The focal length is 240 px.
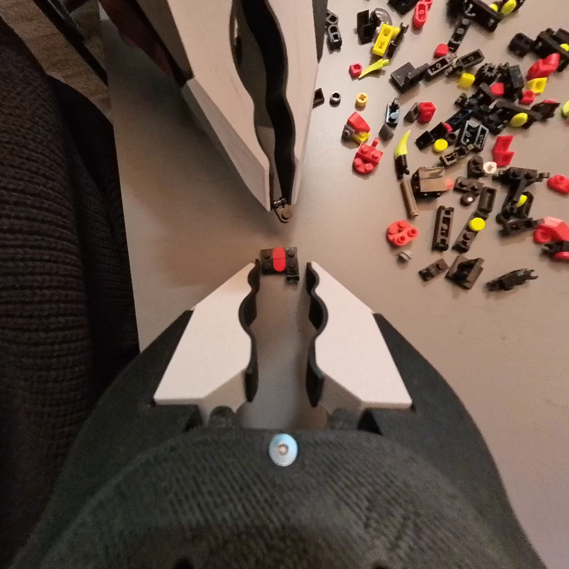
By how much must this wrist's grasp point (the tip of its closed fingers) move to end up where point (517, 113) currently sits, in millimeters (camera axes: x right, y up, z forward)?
(151, 97, 2)

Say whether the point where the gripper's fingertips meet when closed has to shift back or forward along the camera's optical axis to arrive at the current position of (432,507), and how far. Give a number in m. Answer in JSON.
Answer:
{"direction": "back", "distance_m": 0.110}

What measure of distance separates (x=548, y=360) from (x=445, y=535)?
0.169 metres

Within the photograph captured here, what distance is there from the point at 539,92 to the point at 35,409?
0.355 meters

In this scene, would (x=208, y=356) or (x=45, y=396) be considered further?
(x=45, y=396)

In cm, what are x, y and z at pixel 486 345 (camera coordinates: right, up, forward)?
(12.5, -3.8, 14.7)

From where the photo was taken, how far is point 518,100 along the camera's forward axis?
0.532 feet

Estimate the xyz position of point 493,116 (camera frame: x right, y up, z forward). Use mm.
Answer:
(138, 111, 158)

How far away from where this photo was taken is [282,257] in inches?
6.02

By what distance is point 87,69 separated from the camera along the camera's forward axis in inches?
38.47

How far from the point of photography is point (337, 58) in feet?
0.568

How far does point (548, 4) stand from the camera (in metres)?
0.170

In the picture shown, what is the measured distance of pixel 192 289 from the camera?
0.523ft

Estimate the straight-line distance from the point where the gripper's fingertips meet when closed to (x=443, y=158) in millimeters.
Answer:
123

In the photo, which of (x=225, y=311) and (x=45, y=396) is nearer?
(x=225, y=311)

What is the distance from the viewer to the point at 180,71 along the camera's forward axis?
89mm

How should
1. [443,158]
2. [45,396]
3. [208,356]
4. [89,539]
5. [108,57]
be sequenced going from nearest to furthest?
[89,539] < [208,356] < [45,396] < [443,158] < [108,57]

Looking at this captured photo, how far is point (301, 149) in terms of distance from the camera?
0.399ft

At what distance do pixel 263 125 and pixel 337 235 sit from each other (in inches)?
3.14

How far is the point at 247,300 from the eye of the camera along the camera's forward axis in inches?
3.95

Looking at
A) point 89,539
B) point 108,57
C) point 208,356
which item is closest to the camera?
point 89,539

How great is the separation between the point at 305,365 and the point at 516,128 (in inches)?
8.36

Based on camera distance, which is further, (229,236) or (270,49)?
(229,236)

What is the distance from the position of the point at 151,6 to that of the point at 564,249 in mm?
233

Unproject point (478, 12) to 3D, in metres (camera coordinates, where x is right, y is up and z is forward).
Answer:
(0.135, 0.190, 0.166)

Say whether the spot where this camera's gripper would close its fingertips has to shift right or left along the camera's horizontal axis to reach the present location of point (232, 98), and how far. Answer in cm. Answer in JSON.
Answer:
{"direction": "left", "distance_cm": 2.2}
